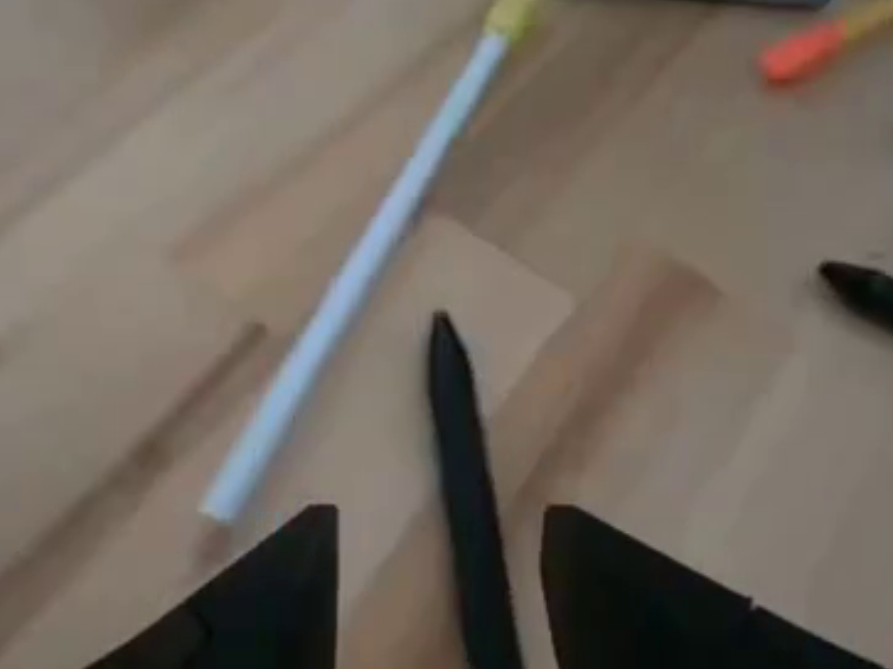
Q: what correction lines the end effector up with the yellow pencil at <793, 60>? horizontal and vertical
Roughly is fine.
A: right: 10 centimeters, then up: 7 centimeters
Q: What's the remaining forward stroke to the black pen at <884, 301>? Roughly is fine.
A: around 8 centimeters
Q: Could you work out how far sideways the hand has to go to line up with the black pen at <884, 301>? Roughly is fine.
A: right: 11 centimeters
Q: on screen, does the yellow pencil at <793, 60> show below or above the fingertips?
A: above
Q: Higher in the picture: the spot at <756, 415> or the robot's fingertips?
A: the spot at <756, 415>
